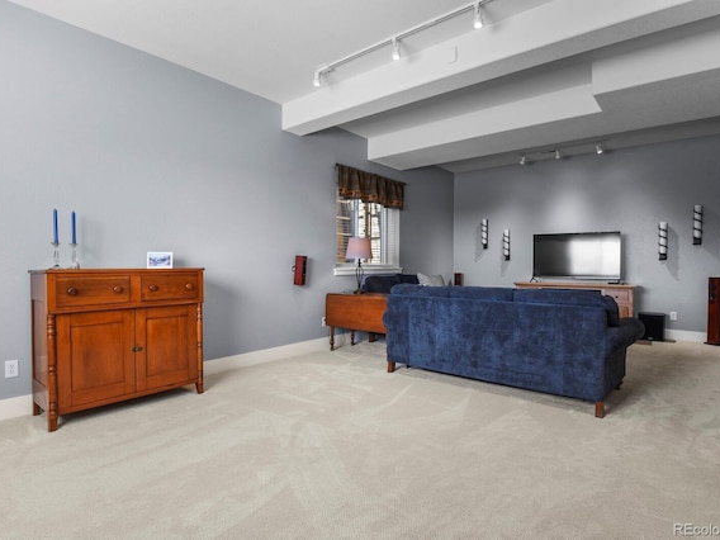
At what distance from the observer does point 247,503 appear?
1720mm

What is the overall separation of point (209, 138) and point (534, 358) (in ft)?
10.7

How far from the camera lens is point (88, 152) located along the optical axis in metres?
3.01

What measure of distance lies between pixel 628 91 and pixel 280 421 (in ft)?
12.4

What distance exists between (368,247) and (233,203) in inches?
62.6

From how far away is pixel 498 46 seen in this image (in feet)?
9.60

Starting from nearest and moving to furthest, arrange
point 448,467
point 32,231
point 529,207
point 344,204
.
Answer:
1. point 448,467
2. point 32,231
3. point 344,204
4. point 529,207

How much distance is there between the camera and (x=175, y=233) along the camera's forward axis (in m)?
3.53

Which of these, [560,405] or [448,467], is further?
[560,405]

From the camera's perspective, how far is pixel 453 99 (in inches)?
171

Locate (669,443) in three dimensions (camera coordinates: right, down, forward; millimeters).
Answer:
(1706, 953, 2352)

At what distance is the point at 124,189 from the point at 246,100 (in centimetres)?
152

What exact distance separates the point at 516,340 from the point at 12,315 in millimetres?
3471

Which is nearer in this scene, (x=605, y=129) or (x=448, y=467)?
(x=448, y=467)

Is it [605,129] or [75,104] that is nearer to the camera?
[75,104]

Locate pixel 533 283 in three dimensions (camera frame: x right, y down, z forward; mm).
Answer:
(2587, 199, 6344)

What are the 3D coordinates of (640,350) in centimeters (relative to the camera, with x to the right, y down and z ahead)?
(329, 94, 500)

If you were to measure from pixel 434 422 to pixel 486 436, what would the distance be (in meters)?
0.33

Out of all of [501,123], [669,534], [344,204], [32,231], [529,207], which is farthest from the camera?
[529,207]

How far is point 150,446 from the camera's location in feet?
7.42

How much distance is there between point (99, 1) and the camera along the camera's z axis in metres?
2.67

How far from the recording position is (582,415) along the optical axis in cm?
280

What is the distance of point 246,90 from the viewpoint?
4.06m
